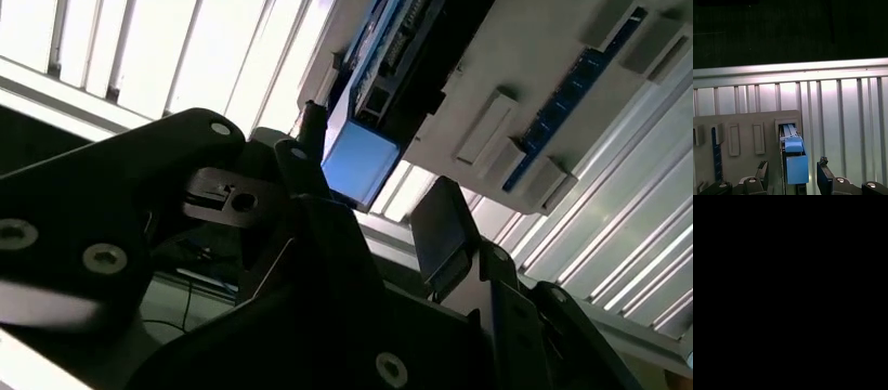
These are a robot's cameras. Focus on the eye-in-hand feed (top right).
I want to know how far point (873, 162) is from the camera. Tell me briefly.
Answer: The camera is separated from point (873, 162) by 12.6 in.
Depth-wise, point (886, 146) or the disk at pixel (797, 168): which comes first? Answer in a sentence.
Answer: In this photo, of point (886, 146) and the disk at pixel (797, 168), the one closer to the camera is the disk at pixel (797, 168).
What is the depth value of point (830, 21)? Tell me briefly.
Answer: Point (830, 21) has a depth from the camera of 42.7 in.
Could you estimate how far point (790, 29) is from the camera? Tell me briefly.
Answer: The camera depth at point (790, 29) is 41.9 in.
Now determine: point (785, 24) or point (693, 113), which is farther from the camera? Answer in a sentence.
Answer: When point (785, 24) and point (693, 113) are compared by camera distance, the farther is point (785, 24).
